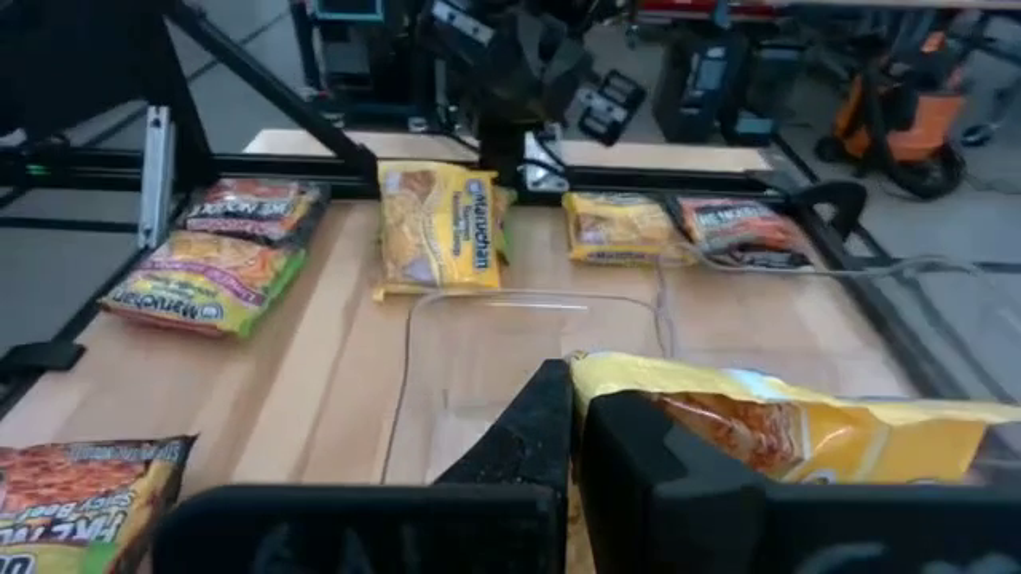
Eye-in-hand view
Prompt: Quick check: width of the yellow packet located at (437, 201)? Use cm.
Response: About 10.9 cm across.

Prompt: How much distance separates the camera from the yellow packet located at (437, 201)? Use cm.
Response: Somewhere near 50.3 cm.

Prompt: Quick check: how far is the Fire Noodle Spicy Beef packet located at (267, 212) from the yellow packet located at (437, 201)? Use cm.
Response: Around 18.9 cm.

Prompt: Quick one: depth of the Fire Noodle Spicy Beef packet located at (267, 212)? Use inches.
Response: Close to 21.3 in.

